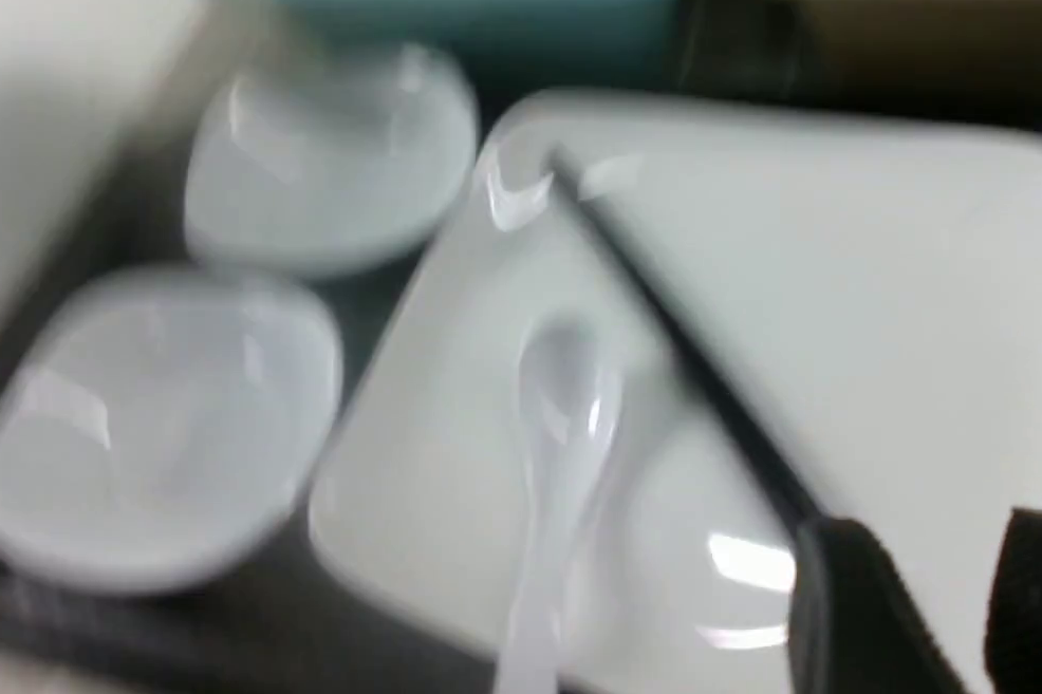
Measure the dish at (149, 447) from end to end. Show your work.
Actual size ≈ 12.7 cm
Opposite edges: (83, 590), (225, 278)
Size in pixels = sqrt((225 - 83)^2 + (590 - 278)^2) = 343 px
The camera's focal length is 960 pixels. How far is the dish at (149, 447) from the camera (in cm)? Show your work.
Distance from the camera = focal length * actual size / size in pixels = 960 * 12.7 / 343 = 35.5 cm
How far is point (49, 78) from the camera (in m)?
0.422
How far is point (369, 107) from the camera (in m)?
0.440
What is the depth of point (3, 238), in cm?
40.9
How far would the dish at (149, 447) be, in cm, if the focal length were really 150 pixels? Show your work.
Distance from the camera = focal length * actual size / size in pixels = 150 * 12.7 / 343 = 5.6 cm
